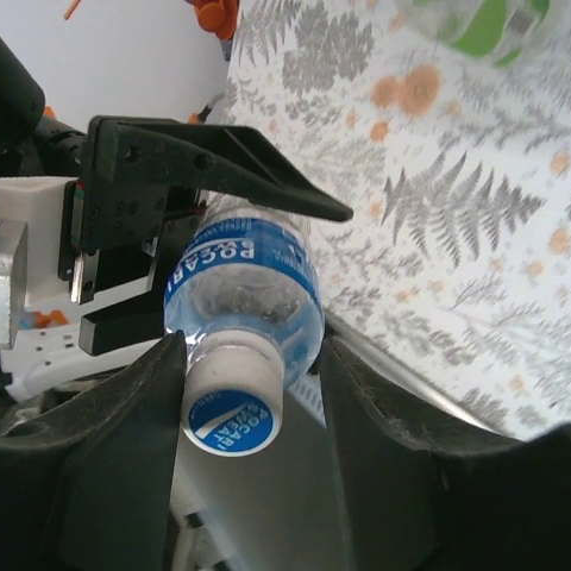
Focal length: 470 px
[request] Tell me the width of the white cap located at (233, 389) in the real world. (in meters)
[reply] The white cap located at (233, 389) has a width of 0.027 m.
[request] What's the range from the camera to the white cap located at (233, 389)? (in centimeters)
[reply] The estimated depth of the white cap located at (233, 389) from the camera is 12.8 cm.
